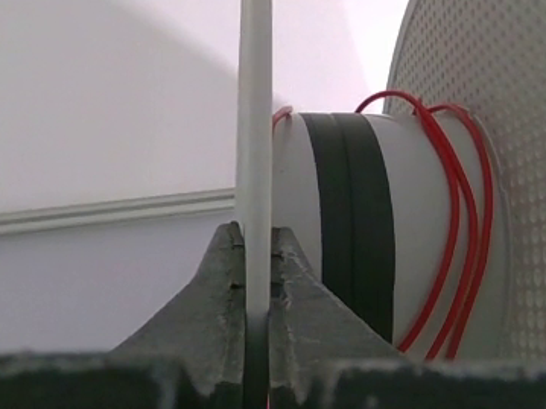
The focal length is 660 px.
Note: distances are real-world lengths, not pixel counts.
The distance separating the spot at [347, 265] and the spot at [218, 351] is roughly 8 cm.
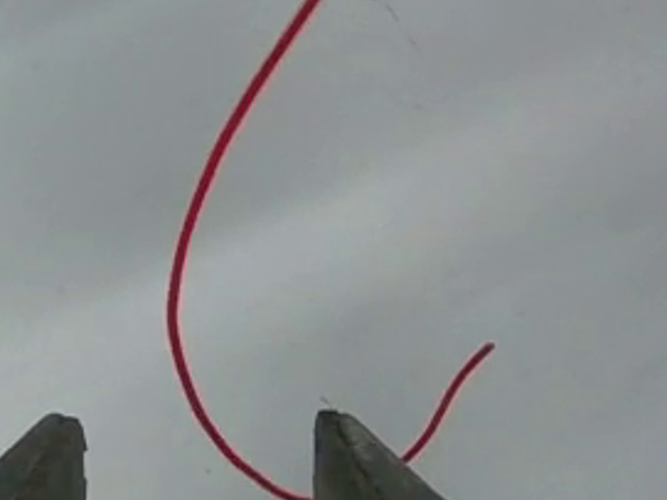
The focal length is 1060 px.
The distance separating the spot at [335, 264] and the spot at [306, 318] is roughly 2 cm.
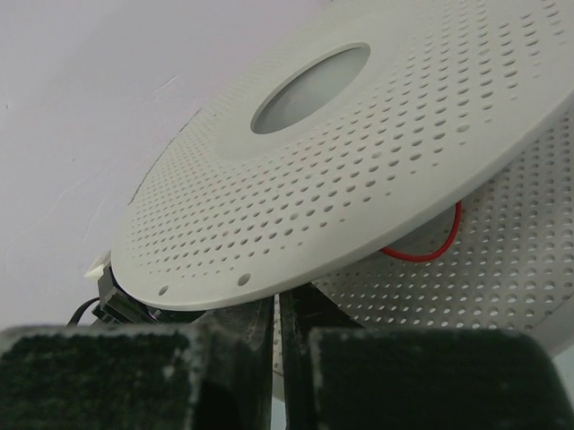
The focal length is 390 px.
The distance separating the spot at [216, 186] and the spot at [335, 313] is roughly 6 cm.
